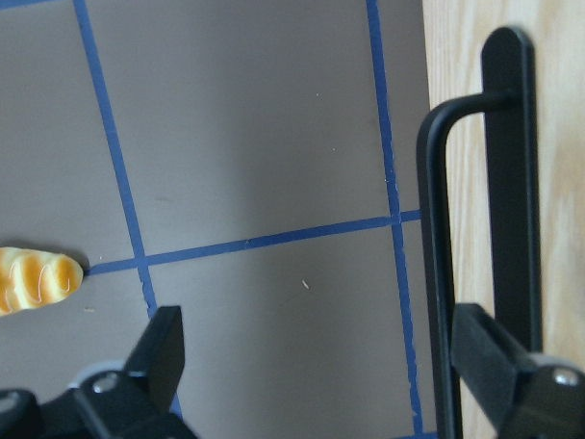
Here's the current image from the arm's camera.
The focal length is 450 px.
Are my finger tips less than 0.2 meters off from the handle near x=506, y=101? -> Yes
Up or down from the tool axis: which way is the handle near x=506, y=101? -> Up
